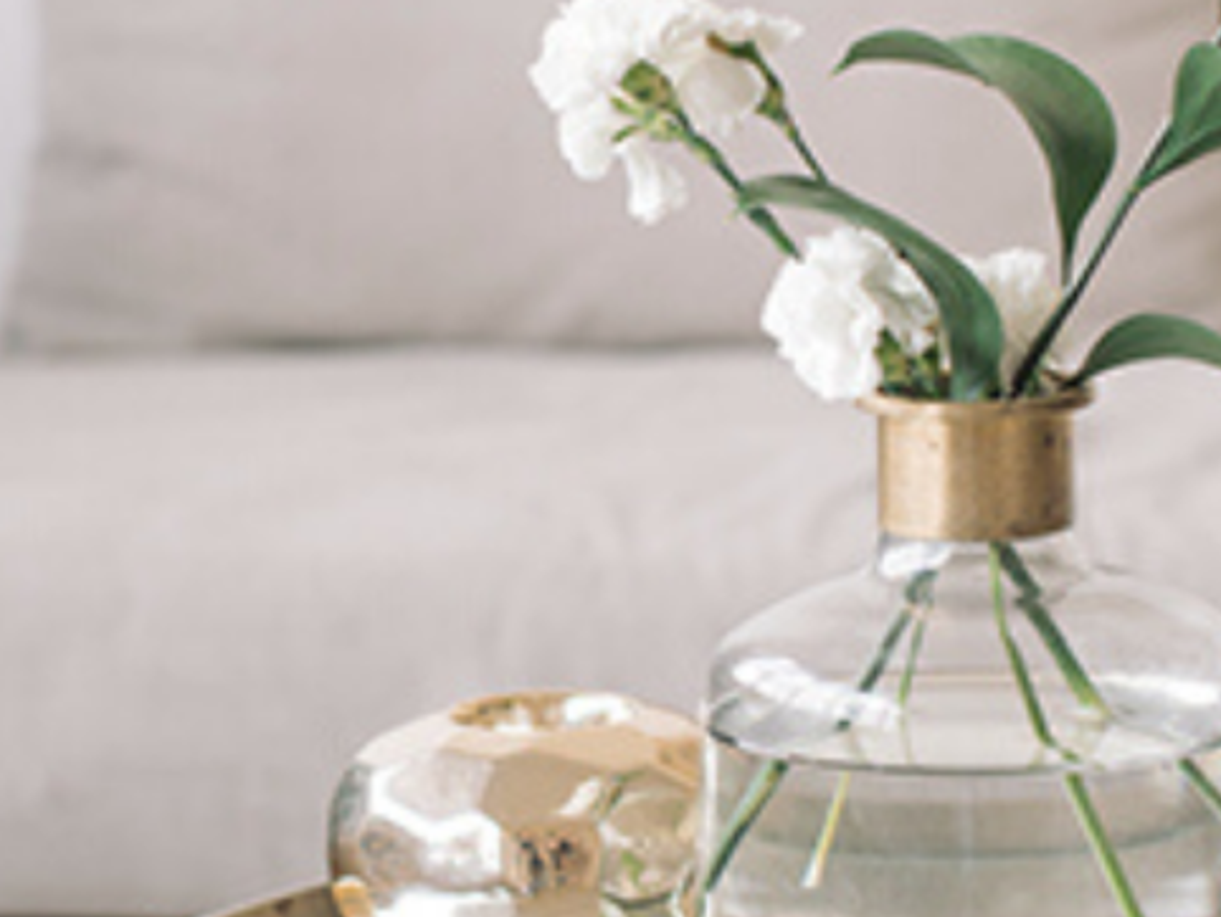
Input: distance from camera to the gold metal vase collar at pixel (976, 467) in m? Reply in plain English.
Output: Roughly 1.23m from the viewpoint.
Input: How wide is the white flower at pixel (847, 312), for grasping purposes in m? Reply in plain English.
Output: Looks like 0.04m.
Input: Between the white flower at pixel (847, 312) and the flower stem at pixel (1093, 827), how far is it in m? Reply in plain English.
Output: They're about 0.15m apart.
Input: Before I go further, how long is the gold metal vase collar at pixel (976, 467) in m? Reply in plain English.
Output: My estimate is 0.05m.
